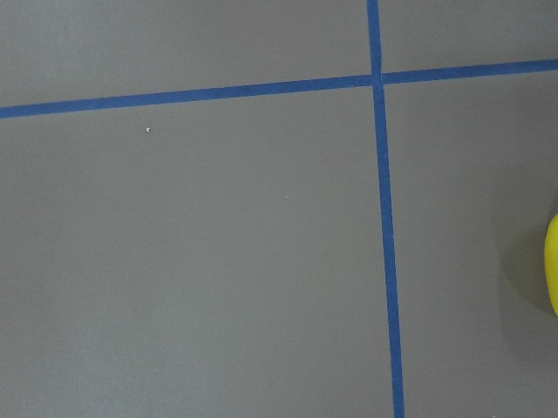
The 3D distance between the spot at (99,278) and the spot at (327,36) comes to 30.2 cm.
Measured from the camera, the spot at (125,331) is 38.8 cm away.
The camera is separated from the spot at (72,243) by 38.9 cm.
